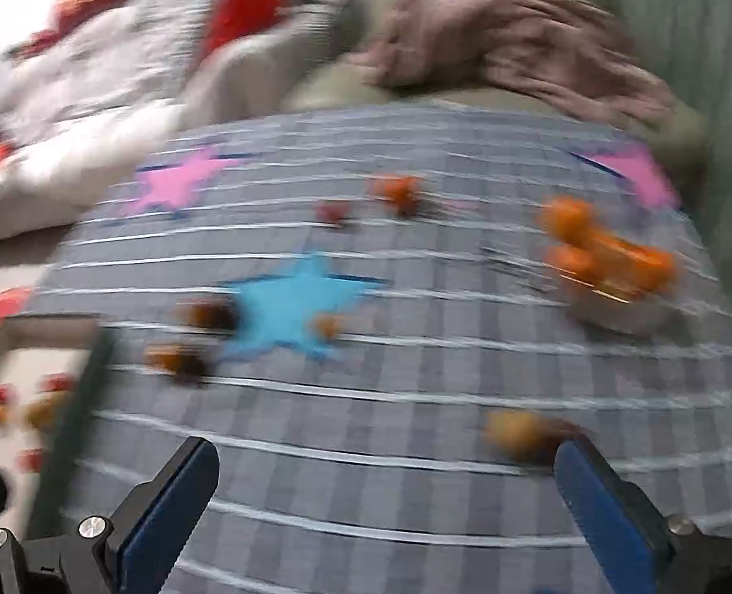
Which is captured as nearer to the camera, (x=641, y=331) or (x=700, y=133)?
(x=641, y=331)

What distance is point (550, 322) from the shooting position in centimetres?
26.2

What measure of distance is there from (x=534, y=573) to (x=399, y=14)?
965mm

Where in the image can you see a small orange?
(517, 433)

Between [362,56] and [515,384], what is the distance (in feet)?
2.868

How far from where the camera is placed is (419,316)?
0.281m

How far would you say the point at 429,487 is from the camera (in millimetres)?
200

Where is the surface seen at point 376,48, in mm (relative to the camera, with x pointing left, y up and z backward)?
(-16, 560, -779)

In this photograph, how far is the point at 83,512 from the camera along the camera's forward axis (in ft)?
0.665

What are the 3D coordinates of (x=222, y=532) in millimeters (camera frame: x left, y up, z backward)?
(85, -135, -193)

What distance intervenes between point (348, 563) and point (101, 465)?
0.632 feet

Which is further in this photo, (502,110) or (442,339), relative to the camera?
(502,110)

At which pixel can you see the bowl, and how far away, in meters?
[612, 299], 0.228 meters

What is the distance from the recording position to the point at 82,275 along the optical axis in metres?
0.388

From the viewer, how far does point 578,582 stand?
0.147 meters

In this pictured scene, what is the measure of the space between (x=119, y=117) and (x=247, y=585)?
4.867ft

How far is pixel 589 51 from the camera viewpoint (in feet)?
2.069

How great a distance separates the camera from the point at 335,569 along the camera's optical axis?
0.175 meters

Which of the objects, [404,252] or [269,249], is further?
[269,249]
